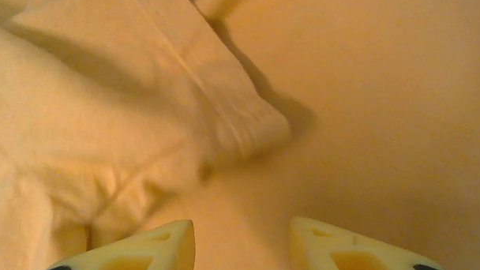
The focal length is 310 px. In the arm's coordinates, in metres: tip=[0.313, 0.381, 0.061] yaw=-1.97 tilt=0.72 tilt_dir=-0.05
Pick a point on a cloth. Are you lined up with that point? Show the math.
Cloth: pixel (364, 46)
Going straight down, the gripper lands at: (266, 222)
Gap right in the image ≈ 0.044 m
Gap up in the image ≈ 0.071 m
Image right, in the arm's axes = (cos(yaw), sin(yaw)) = (cos(-1.97), sin(-1.97)) = (-0.389, -0.921)
Image up, in the arm's axes = (-sin(yaw), cos(yaw)) = (0.921, -0.389)
Move = gap right * image right + gap up * image up = 0.044 * (-0.389, -0.921) + 0.071 * (0.921, -0.389) = (0.048, -0.068) m
New position = tip + move = (0.313, 0.381) + (0.048, -0.068) = (0.361, 0.313) m
Length of the move = sqrt(0.048^2 + (-0.068)^2) = 0.083 m
Lined up (within 0.02 m)? 0.083 >= 0.02, so no
